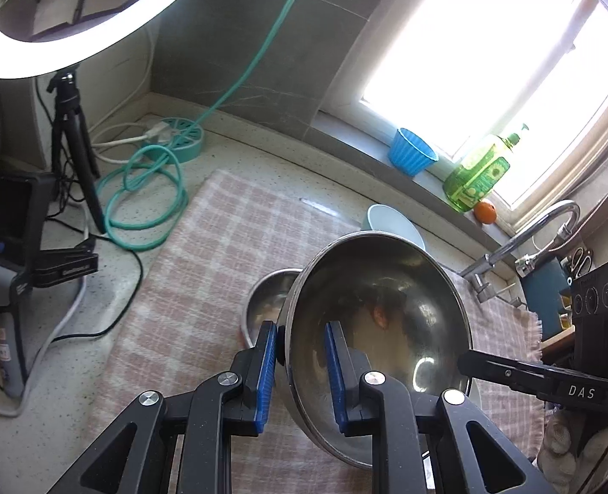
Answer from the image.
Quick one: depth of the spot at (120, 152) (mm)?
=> 358 mm
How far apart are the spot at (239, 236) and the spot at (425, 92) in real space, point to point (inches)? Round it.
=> 21 in
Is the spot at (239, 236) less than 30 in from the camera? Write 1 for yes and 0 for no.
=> 1
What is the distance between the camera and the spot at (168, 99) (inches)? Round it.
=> 17 in
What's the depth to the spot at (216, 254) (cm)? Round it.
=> 30 cm
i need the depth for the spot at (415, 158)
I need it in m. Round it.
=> 0.49 m
